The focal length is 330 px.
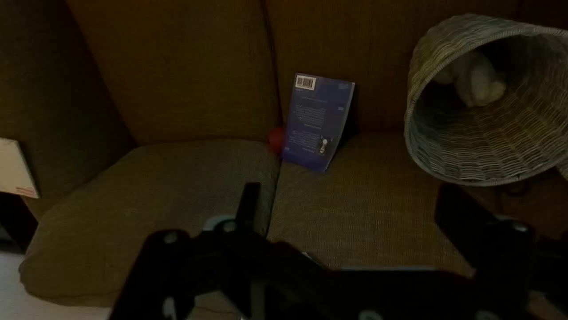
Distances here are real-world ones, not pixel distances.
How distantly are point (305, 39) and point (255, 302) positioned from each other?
0.75m

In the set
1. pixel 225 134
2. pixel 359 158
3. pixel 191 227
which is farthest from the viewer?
pixel 225 134

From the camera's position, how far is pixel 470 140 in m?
0.64

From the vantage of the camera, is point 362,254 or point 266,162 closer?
point 362,254

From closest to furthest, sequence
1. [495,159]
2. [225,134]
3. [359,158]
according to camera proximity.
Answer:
[495,159], [359,158], [225,134]

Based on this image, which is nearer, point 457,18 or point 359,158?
point 457,18

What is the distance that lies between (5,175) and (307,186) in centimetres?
76.1

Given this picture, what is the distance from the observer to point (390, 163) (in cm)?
78.0

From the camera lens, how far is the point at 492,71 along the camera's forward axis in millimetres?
633

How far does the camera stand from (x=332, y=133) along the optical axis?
32.34 inches

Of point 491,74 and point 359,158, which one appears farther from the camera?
point 359,158

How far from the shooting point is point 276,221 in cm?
73.0

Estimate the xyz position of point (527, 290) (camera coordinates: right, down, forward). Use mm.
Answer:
(60, 32, 81)

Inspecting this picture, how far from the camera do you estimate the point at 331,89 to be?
2.648 ft

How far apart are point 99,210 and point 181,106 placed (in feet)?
1.14

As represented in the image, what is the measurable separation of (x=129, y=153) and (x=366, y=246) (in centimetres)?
77.4

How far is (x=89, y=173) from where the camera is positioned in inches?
36.18

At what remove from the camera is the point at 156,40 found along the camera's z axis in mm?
836

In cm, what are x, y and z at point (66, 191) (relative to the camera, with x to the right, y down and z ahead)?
(-59.3, 8.2, 88.2)

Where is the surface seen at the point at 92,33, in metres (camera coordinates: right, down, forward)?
(-0.512, -0.339, 0.862)

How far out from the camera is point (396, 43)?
2.371ft

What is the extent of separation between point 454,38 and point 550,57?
167 millimetres

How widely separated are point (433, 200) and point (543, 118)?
23.5cm
